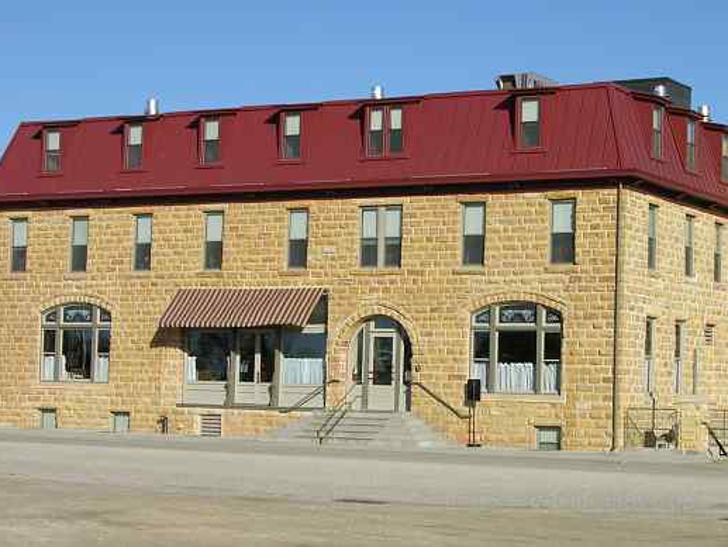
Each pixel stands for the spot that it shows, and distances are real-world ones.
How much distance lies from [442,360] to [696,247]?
7.85m

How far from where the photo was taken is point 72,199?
4709 cm

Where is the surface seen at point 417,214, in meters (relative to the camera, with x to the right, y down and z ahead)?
(1.40, -1.53, 42.70)

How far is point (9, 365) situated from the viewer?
48.0 m

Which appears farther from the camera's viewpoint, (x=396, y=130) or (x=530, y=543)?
(x=396, y=130)

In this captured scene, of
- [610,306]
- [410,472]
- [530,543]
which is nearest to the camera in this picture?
[530,543]

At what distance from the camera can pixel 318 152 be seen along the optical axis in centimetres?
4465

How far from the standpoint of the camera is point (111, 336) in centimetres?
4641

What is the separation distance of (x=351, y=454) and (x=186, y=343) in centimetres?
1120

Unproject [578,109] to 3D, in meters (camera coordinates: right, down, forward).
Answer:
(5.44, -4.17, 41.40)

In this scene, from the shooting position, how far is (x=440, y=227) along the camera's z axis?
4238cm

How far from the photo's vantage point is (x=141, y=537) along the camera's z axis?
59.7 feet

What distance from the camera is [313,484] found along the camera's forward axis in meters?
27.0

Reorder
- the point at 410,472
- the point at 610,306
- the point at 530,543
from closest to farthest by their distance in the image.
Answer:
the point at 530,543, the point at 410,472, the point at 610,306

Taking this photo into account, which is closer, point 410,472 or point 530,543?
point 530,543

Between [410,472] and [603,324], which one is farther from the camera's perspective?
[603,324]

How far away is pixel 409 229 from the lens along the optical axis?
42769mm

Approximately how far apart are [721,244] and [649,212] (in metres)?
4.81

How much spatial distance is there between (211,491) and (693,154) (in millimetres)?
22788

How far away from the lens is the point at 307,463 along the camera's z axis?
3217 cm

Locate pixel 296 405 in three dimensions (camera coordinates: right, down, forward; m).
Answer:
(-1.83, 3.56, 44.12)

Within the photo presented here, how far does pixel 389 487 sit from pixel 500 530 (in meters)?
7.07

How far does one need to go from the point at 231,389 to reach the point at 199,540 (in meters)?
26.9
